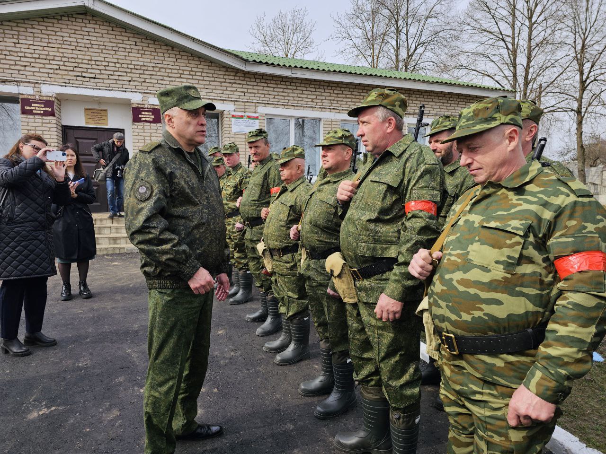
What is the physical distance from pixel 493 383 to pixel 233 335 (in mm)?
3611

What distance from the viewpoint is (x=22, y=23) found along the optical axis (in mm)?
8906

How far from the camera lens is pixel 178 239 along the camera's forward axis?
7.18ft

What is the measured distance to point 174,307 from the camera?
2309 mm

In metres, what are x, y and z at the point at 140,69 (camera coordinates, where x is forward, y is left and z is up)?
(9.82, 4.23, 4.12)

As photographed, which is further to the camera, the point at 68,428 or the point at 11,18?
the point at 11,18

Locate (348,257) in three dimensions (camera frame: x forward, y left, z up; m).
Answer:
(2.49, -0.30, -0.20)

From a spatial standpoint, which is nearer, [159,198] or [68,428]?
[159,198]

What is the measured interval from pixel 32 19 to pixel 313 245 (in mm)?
10133

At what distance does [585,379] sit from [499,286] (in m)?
2.82

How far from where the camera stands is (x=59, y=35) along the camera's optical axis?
9195 millimetres

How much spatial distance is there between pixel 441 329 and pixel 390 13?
2827 centimetres

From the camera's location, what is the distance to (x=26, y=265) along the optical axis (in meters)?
3.90

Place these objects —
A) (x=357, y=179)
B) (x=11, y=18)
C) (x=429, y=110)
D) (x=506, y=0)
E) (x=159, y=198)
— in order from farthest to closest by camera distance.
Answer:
(x=506, y=0) > (x=429, y=110) > (x=11, y=18) > (x=357, y=179) > (x=159, y=198)

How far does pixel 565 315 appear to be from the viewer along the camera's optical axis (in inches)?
53.7

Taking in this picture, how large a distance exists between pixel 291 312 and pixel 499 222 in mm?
2773

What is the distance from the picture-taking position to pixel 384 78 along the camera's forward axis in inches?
454

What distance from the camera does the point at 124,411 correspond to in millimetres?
3084

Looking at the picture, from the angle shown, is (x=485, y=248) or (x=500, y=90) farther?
(x=500, y=90)

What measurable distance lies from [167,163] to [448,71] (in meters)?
24.7

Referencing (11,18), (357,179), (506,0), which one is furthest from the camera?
(506,0)

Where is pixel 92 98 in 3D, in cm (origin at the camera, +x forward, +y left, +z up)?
(979, 549, 336)

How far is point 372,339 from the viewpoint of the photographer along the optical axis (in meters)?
2.36
